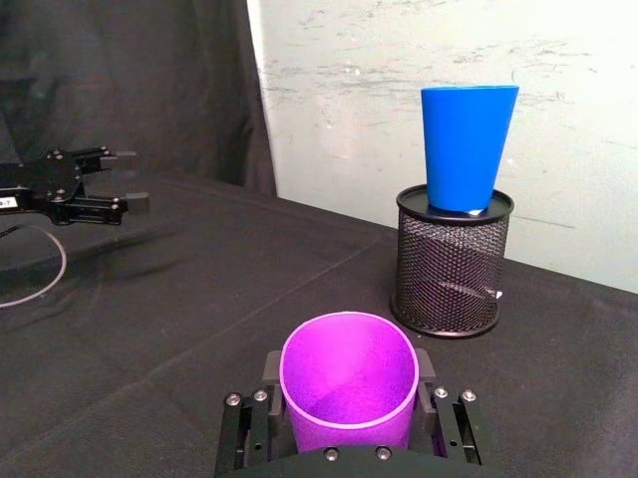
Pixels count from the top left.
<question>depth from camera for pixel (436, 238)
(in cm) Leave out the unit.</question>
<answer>27.3</answer>
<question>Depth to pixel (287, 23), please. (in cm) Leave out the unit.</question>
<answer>88.3</answer>
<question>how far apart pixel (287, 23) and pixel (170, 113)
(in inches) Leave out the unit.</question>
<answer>13.1</answer>
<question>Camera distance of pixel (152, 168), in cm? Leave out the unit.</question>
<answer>86.8</answer>
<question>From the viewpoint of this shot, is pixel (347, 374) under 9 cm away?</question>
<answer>No.</answer>
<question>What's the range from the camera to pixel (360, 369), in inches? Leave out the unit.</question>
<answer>6.7</answer>
